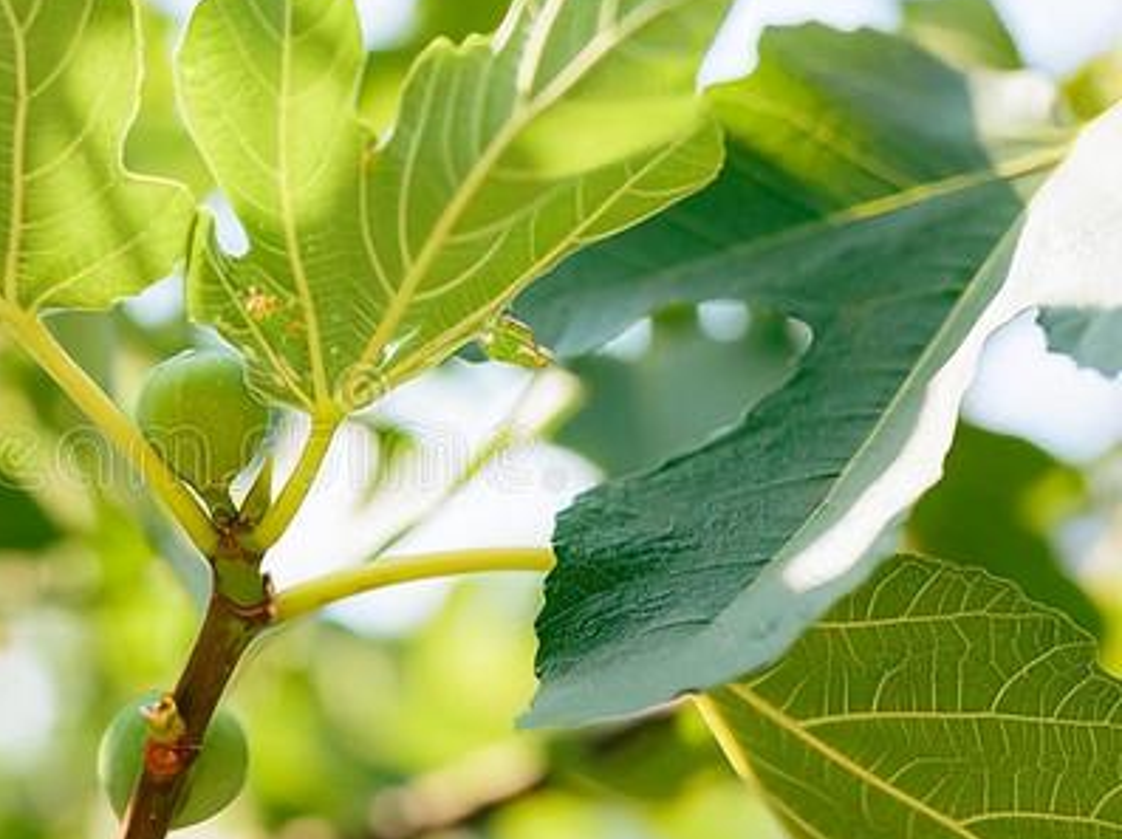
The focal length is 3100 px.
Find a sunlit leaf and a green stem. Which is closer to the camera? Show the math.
Sunlit leaf: pixel (447, 145), depth ~ 47.4 cm
Green stem: pixel (405, 574), depth ~ 53.0 cm
Depths: 47.4 < 53.0
Answer: sunlit leaf
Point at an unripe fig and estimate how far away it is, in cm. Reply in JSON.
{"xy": [204, 769], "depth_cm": 52.4}
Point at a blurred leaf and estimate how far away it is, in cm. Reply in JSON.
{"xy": [871, 388], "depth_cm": 52.9}
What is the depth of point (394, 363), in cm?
51.1
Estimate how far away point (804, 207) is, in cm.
61.0
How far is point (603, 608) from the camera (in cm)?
49.0
